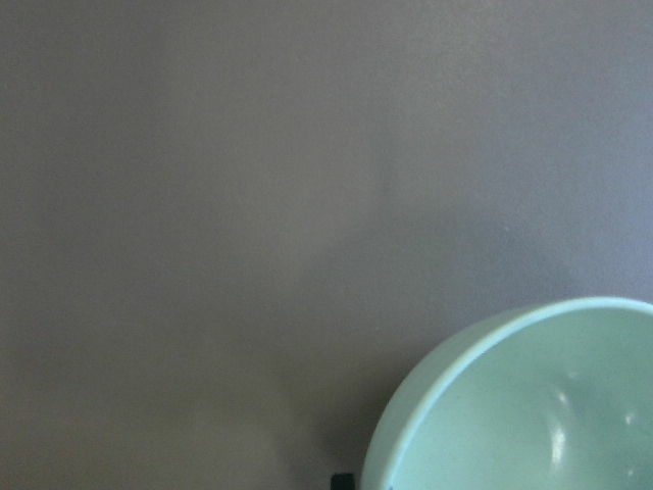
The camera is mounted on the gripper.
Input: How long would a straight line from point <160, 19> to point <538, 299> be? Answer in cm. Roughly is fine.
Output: 19
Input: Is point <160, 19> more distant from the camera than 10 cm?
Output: Yes
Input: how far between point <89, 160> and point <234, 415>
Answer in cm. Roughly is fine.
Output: 11
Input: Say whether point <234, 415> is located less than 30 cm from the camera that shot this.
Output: Yes
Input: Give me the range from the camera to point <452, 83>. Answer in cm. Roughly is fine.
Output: 19
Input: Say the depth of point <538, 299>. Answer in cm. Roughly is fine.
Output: 20
